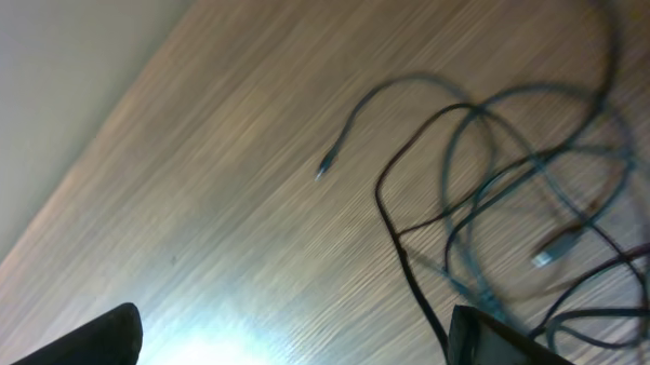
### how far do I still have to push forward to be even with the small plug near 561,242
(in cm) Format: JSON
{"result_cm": 14.9}

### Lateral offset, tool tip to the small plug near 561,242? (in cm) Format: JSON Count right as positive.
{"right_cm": 19.3}

